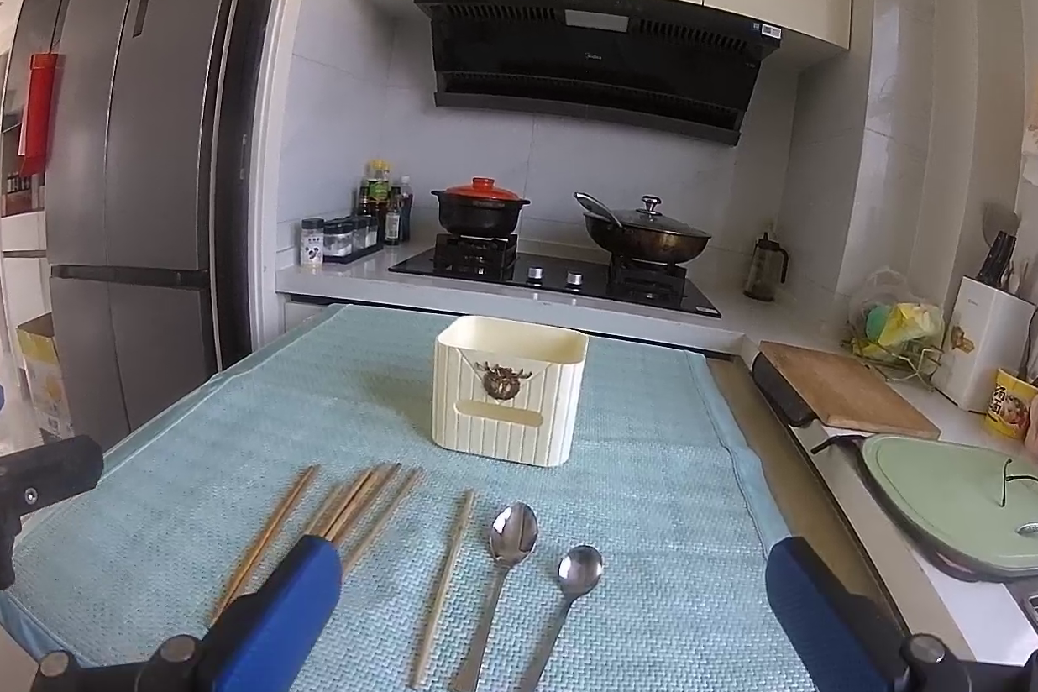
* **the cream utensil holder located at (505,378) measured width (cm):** 15.9
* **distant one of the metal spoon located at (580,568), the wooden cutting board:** wooden cutting board
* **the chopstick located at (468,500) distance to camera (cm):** 49.0
